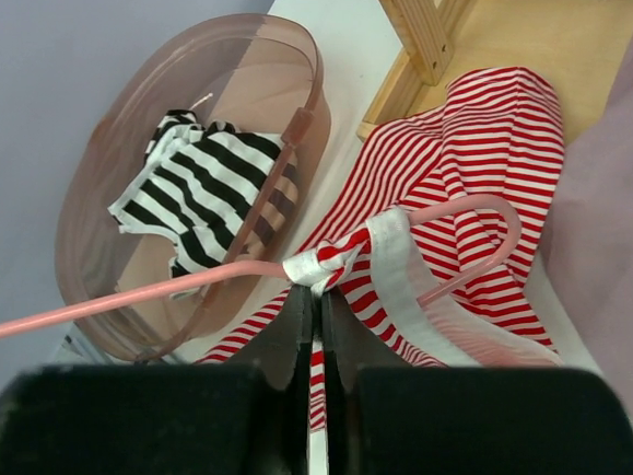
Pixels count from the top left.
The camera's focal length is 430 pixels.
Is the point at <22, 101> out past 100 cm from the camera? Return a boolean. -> false
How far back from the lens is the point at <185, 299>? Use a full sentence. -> Looking through the camera, the point at <185, 299> is about 54.7 cm away.
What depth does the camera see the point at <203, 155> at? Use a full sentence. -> The distance from the camera to the point at <203, 155> comes out to 54.0 cm.
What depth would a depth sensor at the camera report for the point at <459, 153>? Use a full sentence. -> The picture puts the point at <459, 153> at a depth of 36.8 cm.
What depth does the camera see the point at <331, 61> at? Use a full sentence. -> Seen from the camera, the point at <331, 61> lies at a depth of 58.5 cm.
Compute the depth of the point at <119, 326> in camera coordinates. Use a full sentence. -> From the lens, the point at <119, 326> is about 50.4 cm away.
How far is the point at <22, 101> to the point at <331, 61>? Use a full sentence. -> Between the point at <22, 101> and the point at <331, 61>, the distance is 40.3 cm.
